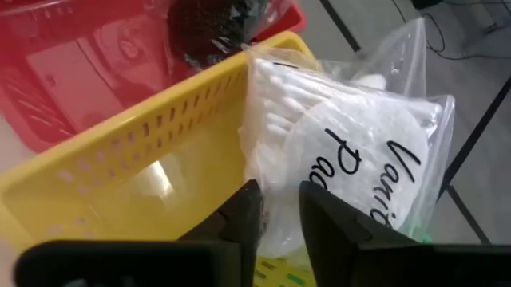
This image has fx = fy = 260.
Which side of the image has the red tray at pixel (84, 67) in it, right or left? left
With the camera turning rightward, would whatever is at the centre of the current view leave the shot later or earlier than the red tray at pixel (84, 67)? later
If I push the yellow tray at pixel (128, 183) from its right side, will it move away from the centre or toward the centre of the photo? away from the centre
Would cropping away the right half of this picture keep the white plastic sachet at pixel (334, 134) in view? no
